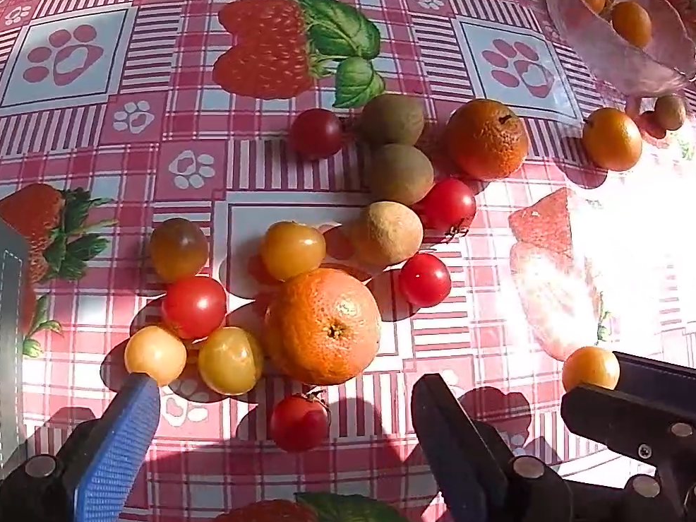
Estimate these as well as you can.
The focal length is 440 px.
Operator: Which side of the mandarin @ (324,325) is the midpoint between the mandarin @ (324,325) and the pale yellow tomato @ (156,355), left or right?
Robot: left
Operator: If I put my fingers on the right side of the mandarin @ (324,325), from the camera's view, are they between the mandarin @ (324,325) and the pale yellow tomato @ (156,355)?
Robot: no
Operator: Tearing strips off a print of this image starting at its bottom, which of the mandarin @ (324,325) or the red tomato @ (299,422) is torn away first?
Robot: the red tomato
